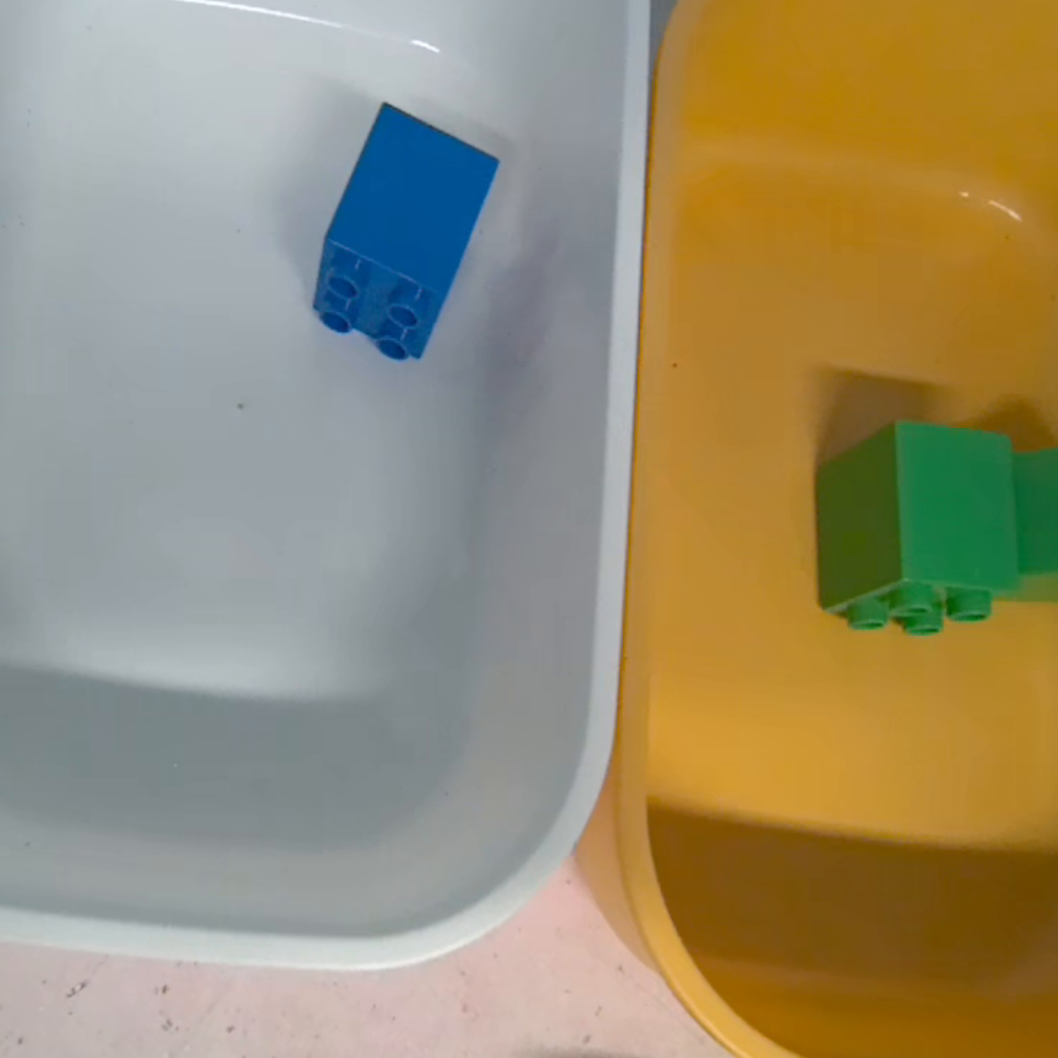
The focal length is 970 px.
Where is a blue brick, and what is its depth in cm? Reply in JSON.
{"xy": [409, 208], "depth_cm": 22.9}
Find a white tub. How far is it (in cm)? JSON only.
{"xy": [169, 612], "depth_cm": 23.9}
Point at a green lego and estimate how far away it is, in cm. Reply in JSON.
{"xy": [921, 551], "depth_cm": 22.8}
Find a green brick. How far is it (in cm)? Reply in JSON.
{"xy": [1055, 479], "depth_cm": 23.8}
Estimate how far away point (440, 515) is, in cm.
24.9
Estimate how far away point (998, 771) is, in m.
0.26
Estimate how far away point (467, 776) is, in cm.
23.2
